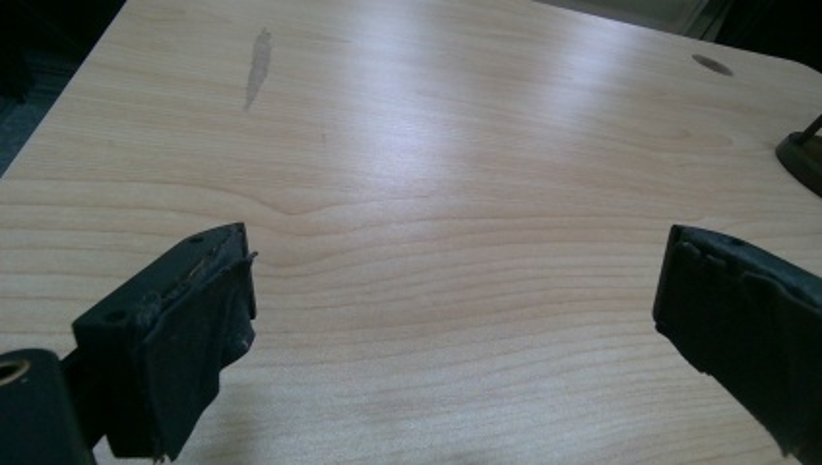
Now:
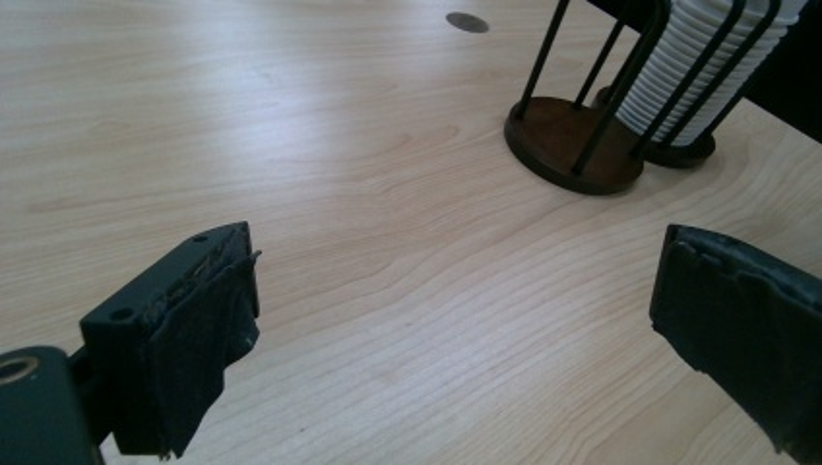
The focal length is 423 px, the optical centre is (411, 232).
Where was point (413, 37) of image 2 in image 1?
[668, 63]
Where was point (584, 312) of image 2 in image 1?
out of view
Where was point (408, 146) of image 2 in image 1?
[690, 139]
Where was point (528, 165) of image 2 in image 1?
[810, 186]
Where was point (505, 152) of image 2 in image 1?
[781, 170]
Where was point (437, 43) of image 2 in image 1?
[688, 73]
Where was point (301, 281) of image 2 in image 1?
[631, 205]
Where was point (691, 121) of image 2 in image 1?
out of view
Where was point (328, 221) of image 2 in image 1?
[640, 171]
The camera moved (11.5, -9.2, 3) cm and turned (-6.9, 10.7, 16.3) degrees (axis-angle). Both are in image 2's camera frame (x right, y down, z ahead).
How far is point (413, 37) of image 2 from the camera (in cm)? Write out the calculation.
Match in image 1: (668, 63)
Lens distortion: small
With the camera's turn undone = (668, 63) rotated by (6.9, -10.7, -16.3) degrees = (522, -37)
Disparity in x = 522 − 413 = 109 px
Pixels from centre = 522 − 411 = 111 px
Depth = (focal length × move right − pixels from centre × move ahead) ÷ disparity = (423 × 11.5 − 111 × 3) ÷ 109 = (4864.5 − 333) ÷ 109 = 4531.5 ÷ 109 = 41.6 cm
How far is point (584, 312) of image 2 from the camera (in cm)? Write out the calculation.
Match in image 1: out of view, so can't triangulate
Depth ≈ 22.5 cm
